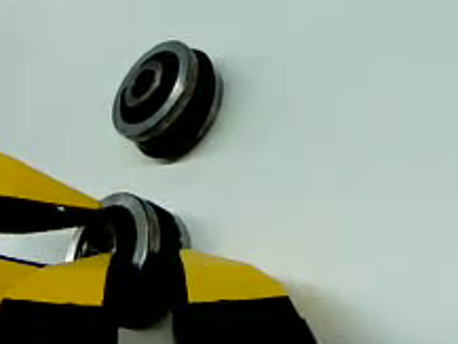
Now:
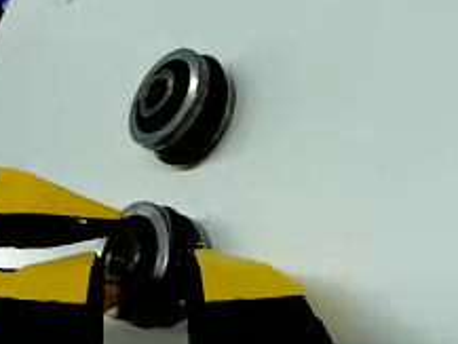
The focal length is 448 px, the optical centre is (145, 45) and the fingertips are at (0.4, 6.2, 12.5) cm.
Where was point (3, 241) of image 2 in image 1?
out of view
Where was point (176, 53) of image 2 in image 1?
[166, 45]
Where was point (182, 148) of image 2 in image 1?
[166, 141]
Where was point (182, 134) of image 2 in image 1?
[167, 126]
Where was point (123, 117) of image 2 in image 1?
[107, 105]
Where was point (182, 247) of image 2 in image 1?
[165, 244]
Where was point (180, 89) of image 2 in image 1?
[167, 81]
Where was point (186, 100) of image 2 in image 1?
[173, 93]
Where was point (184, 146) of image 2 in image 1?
[168, 139]
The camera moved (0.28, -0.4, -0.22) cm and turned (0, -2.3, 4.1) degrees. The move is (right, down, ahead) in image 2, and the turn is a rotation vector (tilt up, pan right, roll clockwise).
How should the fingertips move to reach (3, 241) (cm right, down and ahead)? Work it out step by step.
In image 1: out of view, so can't triangulate
Depth: about 14.3 cm
Right of the camera: about -5.1 cm
Down from the camera: about 7.0 cm
Offset = (right, down, depth) - fingertips = (-5.1, 7.0, 14.3) - (0.4, 6.2, 12.5) = (-5.5, 0.8, 1.8) cm
If I closed now, would that point be between the fingertips? no
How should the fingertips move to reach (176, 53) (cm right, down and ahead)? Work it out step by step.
In image 1: (166, 45)
Lens distortion: small
Corrected for the turn = (166, 45) rotated by (0, 2.3, -4.1) degrees = (184, 43)
Shift in y = 43 - 53 = -10 px
Pixels from centre = 43 - 45 = -2 px
Depth = (focal length * move down - pixels from centre * move ahead) / shift = (448 * (-0.4) - (-2) * (-0.22)) / (-10) = (-179.2 - 0.44) / (-10) = -179.64 / (-10) = 18.0 cm
Right of the camera = (x - centre x) * depth / focal length = (176 - 145) * 18.0 / 448 = 1.2 cm
Down from the camera = (y - centre y) * depth / focal length = (53 - 45) * 18.0 / 448 = 0.3 cm
Offset = (right, down, depth) - fingertips = (1.2, 0.3, 18.0) - (0.4, 6.2, 12.5) = (0.8, -5.9, 5.5) cm
If I closed now, would that point be between the fingertips? no
